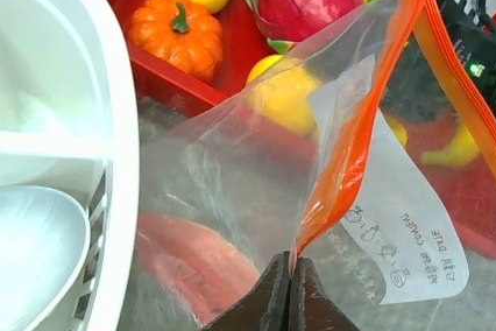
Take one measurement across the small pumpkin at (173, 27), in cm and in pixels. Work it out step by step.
True span ≈ 7.2 cm
Edges: (138, 9), (223, 54)
Span in the image = √((223 - 138)² + (54 - 9)²) = 96 px
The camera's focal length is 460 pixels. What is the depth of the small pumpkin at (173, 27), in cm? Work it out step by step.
Depth = focal length × true span / span in the image = 460 × 7.2 / 96 = 34.5 cm
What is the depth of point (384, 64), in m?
0.139
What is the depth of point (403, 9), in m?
0.144
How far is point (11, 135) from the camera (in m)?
0.251
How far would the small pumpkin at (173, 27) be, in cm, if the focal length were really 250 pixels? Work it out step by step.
Depth = focal length × true span / span in the image = 250 × 7.2 / 96 = 18.8 cm
